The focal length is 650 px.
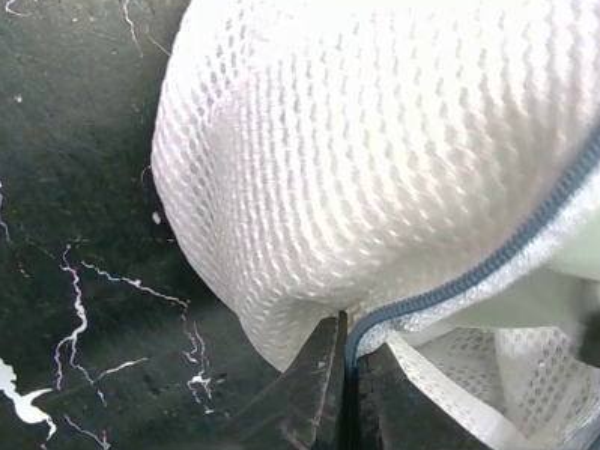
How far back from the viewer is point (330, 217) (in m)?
0.120

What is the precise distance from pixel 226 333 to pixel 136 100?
0.084 meters

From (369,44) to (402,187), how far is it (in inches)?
1.04

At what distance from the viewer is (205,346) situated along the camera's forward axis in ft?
0.754

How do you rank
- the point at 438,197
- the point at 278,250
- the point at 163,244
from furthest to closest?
the point at 163,244 > the point at 278,250 > the point at 438,197

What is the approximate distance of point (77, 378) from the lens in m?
0.221

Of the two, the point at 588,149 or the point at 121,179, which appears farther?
the point at 121,179

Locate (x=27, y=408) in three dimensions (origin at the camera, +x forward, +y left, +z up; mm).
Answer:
(219, 89, -60)

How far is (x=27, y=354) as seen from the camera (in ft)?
0.705

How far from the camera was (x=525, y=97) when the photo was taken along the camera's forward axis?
92mm

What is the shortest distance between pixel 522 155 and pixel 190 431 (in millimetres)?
179

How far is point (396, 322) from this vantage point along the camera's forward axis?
0.116m

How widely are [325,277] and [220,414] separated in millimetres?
130

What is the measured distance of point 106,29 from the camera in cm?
20.1

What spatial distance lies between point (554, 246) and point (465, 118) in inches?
0.94

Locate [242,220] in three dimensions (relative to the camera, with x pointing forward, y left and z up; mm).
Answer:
(141, 12, 1)

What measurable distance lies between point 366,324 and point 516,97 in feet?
0.164

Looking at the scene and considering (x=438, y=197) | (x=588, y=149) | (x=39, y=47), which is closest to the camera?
(x=588, y=149)

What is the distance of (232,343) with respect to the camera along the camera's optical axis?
0.232 metres

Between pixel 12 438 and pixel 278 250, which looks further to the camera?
pixel 12 438

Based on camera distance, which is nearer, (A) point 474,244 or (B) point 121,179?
(A) point 474,244

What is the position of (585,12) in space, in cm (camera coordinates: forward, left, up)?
(8.4, -3.8, 2.8)

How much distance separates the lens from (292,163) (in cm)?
12.7
